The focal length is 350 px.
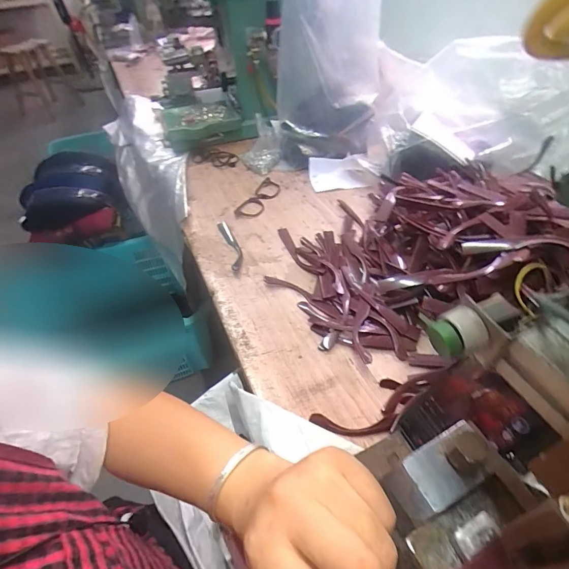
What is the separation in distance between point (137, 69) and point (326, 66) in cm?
116.0

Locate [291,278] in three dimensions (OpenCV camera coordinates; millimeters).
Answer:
(12, -10, 588)

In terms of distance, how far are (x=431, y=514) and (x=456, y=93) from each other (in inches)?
30.04

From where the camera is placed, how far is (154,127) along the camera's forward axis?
1055 millimetres

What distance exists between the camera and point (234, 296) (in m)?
0.563

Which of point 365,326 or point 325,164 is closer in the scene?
point 365,326

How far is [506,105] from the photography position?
2.250 feet

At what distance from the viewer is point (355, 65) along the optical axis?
84.7cm

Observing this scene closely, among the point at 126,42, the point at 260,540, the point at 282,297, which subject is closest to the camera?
the point at 260,540

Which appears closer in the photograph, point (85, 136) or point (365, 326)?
point (365, 326)

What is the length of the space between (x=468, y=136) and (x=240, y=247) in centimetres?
49.5

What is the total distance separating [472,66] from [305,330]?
24.32 inches

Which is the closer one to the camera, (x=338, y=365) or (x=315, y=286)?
(x=338, y=365)

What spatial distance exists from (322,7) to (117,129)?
858 mm

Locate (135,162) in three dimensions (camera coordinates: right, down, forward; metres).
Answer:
(-0.554, -0.453, 1.303)

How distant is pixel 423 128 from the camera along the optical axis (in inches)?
26.83

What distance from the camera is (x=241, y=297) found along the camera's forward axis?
56.2 centimetres

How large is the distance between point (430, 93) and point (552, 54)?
2.287ft

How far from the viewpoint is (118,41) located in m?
1.780

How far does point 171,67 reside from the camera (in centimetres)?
103.0

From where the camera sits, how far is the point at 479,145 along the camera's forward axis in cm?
68.3

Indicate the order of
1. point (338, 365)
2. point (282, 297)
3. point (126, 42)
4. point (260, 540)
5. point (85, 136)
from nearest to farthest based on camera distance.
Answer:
point (260, 540)
point (338, 365)
point (282, 297)
point (126, 42)
point (85, 136)

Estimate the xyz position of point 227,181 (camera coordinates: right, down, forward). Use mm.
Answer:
(-131, -238, 810)
